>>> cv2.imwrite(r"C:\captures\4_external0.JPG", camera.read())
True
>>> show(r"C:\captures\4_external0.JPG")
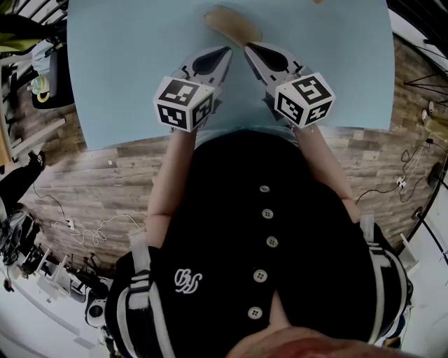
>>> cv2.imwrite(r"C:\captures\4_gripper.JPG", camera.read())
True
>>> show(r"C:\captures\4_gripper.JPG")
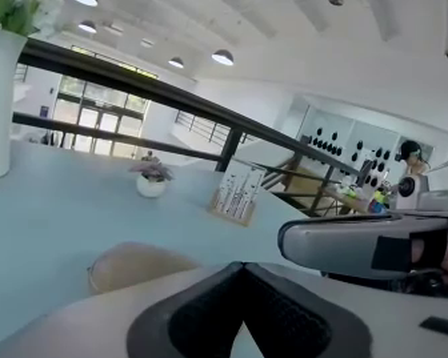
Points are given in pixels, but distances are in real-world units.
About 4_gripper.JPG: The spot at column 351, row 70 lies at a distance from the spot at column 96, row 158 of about 14.4 feet.
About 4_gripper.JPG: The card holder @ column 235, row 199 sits 1.5 feet from the camera.
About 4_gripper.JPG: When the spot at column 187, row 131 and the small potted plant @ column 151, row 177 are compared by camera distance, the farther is the spot at column 187, row 131.
